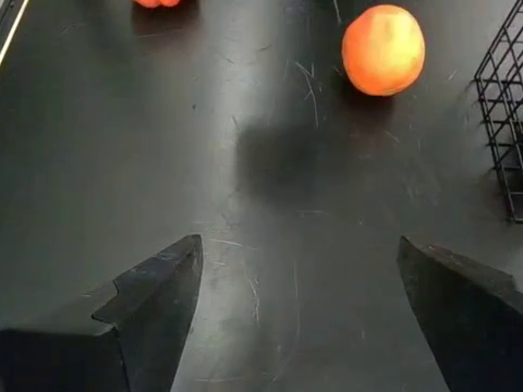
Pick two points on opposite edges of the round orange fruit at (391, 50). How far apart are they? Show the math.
True size ≈ 6.9 cm
Opposite edges: (342, 50), (424, 50)
Size in the image = 424 - 342 = 82 px
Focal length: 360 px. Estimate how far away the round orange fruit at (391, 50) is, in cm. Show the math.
Depth = focal length · true size / size in the image = 360 · 6.9 / 82 = 30.3 cm
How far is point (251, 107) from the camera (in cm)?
34.0
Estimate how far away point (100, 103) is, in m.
0.33
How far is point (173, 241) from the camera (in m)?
0.28
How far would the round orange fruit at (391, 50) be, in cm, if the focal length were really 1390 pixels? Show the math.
Depth = focal length · true size / size in the image = 1390 · 6.9 / 82 = 117.0 cm
